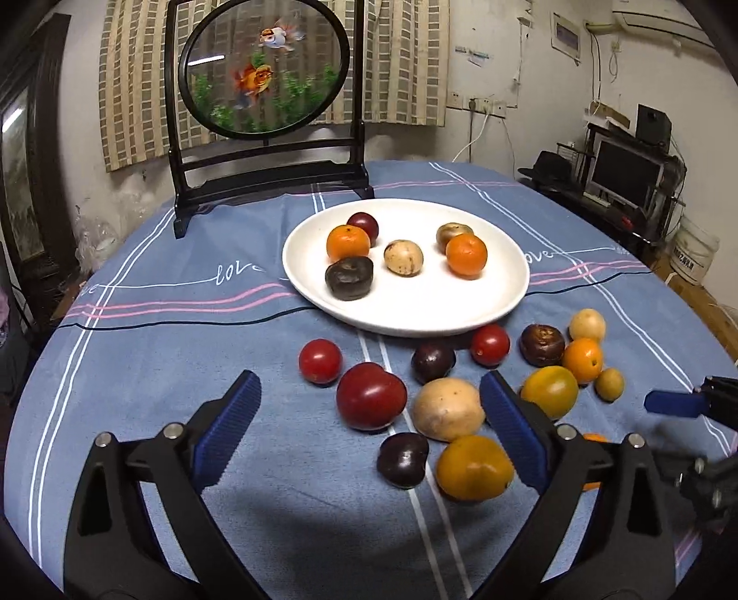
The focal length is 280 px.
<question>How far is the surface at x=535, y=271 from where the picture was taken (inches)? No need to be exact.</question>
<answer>Approximately 12 inches</answer>
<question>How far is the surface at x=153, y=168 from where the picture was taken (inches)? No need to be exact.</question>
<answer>Approximately 34 inches</answer>
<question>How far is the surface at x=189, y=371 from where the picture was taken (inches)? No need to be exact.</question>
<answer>Approximately 7 inches</answer>
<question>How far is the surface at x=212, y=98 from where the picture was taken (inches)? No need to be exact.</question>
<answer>Approximately 13 inches</answer>
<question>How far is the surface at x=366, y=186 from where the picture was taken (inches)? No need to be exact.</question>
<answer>Approximately 19 inches</answer>
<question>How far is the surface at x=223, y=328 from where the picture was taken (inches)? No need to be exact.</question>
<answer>Approximately 9 inches</answer>
